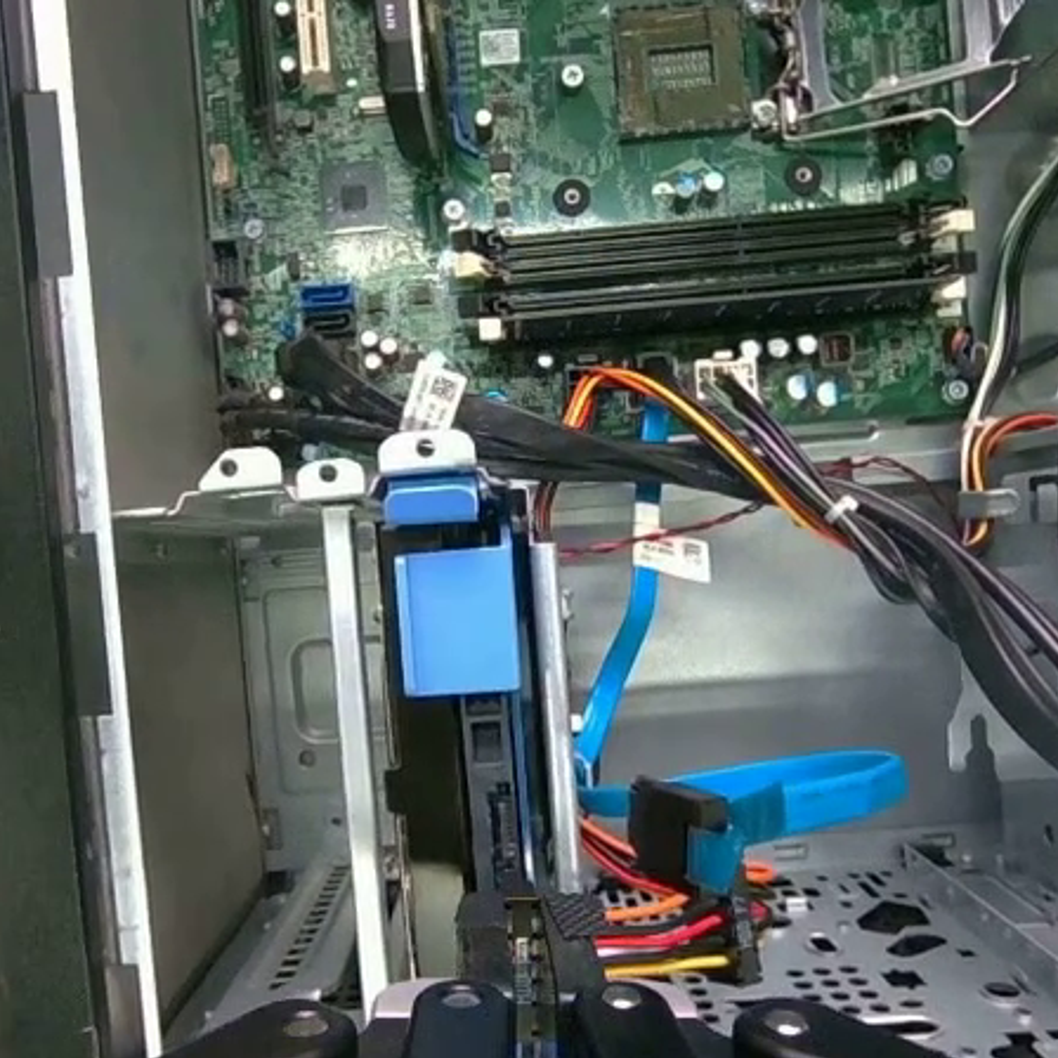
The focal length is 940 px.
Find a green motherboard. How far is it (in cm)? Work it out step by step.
Position in the image: (598, 147)
Endpoints: (211, 211), (919, 211)
Size in pixels = 919 - 211 = 708 px
Physical size ≈ 22.7 cm
Distance = focal length · physical size / size in pixels = 940 · 22.7 / 708 = 30.1 cm
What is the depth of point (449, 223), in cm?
30.6
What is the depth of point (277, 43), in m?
0.301
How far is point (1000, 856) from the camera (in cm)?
30.8
